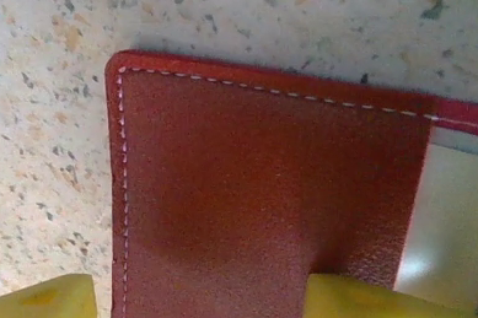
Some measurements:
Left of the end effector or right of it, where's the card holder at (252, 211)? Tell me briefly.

It's right for the card holder at (252, 211).

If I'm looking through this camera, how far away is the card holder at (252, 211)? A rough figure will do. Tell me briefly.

About 9 cm from the camera.

